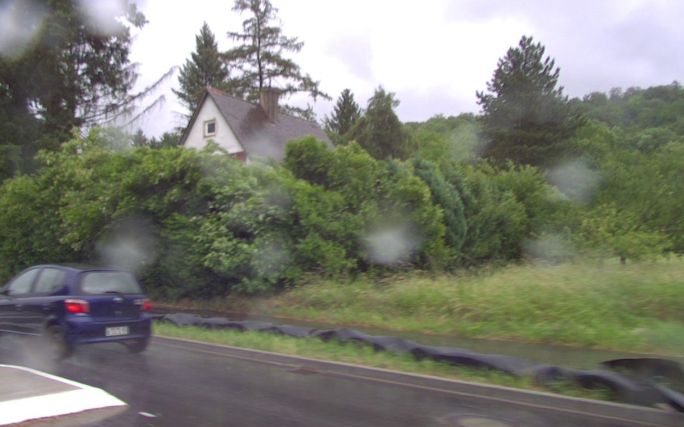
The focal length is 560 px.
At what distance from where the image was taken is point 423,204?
55.9 feet

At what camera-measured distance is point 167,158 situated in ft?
50.1

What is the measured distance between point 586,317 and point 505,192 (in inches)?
892

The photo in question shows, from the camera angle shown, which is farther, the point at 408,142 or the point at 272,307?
the point at 408,142

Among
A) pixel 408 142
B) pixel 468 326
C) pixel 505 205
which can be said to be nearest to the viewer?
pixel 468 326

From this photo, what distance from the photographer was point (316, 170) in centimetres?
1651

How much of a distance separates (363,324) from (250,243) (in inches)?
160

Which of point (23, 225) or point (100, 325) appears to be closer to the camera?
point (100, 325)

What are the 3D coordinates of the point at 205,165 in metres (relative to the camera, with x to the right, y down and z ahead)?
(-3.59, -1.24, 14.53)

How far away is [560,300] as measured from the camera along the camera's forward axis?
10803 mm

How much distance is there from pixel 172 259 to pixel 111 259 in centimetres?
318

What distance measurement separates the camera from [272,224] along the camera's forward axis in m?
14.5

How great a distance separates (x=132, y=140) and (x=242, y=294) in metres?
8.20

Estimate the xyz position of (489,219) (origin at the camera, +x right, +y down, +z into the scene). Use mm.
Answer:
(6133, 288, 24829)

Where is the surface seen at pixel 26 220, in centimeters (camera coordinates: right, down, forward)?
(-1053, 21, 1768)

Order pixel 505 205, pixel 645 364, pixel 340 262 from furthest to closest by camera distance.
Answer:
1. pixel 505 205
2. pixel 340 262
3. pixel 645 364

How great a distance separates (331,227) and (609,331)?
281 inches

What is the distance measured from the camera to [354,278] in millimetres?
16230

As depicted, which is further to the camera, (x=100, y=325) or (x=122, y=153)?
(x=122, y=153)

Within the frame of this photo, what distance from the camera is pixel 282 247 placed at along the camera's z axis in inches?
570

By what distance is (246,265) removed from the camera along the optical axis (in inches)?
521

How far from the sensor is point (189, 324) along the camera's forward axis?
26.7 feet

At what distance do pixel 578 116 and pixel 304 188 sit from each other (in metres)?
48.3
